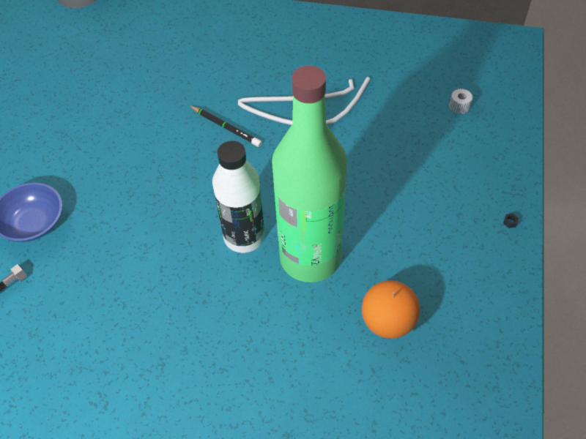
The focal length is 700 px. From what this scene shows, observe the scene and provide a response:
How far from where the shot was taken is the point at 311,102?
0.61 metres

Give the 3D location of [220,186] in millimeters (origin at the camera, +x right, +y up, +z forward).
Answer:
(-79, 37, 767)

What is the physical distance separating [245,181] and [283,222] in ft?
0.20

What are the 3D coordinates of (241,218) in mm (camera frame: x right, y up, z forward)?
(-59, 1, 802)

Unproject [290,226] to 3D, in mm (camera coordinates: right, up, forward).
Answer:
(-3, -7, 750)

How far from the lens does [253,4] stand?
112.7 centimetres

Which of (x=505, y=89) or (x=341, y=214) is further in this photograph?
(x=505, y=89)

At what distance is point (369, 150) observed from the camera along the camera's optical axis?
0.95 m

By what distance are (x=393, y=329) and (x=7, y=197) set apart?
0.52 m

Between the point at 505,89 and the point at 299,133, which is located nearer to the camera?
the point at 299,133

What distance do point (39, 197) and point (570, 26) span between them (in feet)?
6.28

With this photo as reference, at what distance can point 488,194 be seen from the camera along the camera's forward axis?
2.967 ft

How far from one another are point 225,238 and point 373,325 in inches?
8.42

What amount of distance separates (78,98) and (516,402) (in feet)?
2.36

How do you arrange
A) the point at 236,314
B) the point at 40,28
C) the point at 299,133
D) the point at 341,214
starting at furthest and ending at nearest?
1. the point at 40,28
2. the point at 236,314
3. the point at 341,214
4. the point at 299,133

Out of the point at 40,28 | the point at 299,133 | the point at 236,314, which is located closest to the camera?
the point at 299,133

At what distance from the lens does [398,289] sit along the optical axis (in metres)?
0.77

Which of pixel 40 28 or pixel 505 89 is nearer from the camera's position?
pixel 505 89

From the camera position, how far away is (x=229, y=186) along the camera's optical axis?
0.76 m

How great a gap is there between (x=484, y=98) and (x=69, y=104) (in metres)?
0.60

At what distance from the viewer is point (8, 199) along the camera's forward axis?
896mm

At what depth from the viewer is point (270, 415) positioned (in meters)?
0.75

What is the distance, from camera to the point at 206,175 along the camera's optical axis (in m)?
0.93
